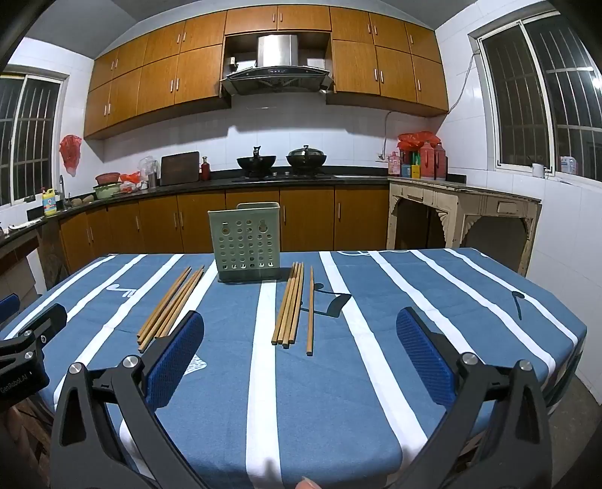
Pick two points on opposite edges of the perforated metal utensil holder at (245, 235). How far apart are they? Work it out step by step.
True span: about 13.0 cm
Edges: (213, 245), (279, 239)
Span in pixels = sqrt((279 - 213)^2 + (245 - 239)^2) = 66 px
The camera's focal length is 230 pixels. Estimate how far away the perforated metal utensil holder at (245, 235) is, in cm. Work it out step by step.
Distance = focal length * true span / span in pixels = 230 * 13.0 / 66 = 45.3 cm
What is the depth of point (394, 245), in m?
1.67
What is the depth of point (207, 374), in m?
0.22
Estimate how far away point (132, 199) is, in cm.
151.1
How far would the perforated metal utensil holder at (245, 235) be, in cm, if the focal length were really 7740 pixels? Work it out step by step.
Distance = focal length * true span / span in pixels = 7740 * 13.0 / 66 = 1524.5 cm
